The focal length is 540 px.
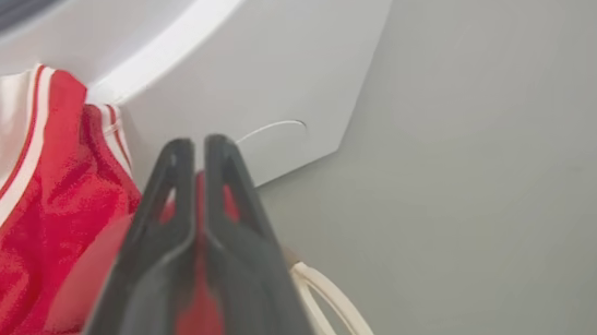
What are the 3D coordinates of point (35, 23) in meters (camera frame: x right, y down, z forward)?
(-0.144, -0.079, 0.272)

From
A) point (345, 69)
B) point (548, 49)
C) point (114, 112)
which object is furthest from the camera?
point (548, 49)

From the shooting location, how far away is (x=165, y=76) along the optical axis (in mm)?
334

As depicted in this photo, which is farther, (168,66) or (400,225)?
(400,225)

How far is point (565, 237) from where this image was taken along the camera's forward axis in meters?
0.61

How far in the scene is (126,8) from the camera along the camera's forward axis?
11.80 inches

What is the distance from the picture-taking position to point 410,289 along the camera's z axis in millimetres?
562

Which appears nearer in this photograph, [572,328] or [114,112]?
[114,112]

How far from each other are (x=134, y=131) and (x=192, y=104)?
1.77 inches

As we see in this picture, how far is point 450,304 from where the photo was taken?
1.832ft

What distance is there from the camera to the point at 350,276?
560mm

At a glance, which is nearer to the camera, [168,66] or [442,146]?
[168,66]

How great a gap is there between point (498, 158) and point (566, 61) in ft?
0.67

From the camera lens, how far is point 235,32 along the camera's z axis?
0.34m

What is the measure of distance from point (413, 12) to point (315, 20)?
1.465 ft

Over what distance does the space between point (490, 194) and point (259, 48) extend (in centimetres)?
37.0

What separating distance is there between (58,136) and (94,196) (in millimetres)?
41

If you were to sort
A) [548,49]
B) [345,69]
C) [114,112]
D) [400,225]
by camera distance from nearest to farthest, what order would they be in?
[114,112]
[345,69]
[400,225]
[548,49]

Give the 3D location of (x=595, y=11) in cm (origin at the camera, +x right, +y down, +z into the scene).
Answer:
(42.1, -22.5, 81.6)

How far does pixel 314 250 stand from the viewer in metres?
0.57

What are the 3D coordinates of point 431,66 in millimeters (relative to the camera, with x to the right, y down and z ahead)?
(170, -134, 727)

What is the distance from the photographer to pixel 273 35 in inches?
14.23
